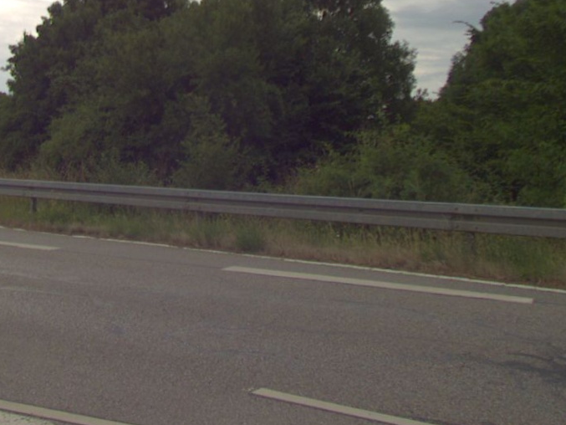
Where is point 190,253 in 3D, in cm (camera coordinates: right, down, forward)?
(-121, 53, 1093)

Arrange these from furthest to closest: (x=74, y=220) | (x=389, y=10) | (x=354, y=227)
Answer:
(x=389, y=10) → (x=74, y=220) → (x=354, y=227)

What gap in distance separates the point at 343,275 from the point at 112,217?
208 inches

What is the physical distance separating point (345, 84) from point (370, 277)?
16.2 metres

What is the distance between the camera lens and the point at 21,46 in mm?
35543

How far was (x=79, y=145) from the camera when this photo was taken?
68.7 ft

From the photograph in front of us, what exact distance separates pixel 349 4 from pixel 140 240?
23.2 metres

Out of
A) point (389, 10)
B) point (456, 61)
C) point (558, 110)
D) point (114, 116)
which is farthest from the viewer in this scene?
point (456, 61)

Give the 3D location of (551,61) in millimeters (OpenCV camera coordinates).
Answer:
(4727, -2721, 16655)

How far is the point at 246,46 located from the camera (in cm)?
2014

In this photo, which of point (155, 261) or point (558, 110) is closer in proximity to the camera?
point (155, 261)

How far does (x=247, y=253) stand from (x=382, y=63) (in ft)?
76.2

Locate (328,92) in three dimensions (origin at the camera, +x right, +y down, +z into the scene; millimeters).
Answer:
(1212, -3334, 24583)

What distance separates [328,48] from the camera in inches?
1004

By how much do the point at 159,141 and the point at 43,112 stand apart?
35.8ft

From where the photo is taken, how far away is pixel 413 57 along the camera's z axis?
112ft

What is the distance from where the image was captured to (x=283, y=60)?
2362 centimetres

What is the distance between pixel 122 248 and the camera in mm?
11409

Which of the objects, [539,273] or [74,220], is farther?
[74,220]

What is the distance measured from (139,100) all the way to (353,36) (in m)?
13.6

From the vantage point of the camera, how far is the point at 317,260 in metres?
10.5

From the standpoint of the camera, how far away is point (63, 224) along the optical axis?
44.3ft

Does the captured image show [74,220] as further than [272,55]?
No
